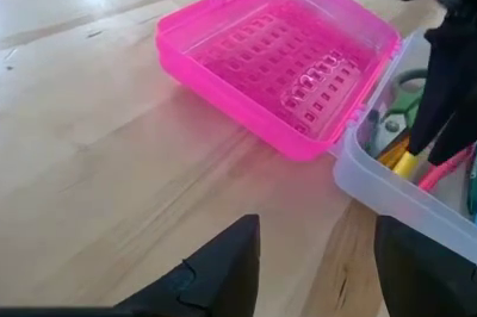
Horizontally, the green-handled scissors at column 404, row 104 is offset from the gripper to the right.
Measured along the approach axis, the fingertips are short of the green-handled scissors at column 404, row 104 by 23.0 centimetres.
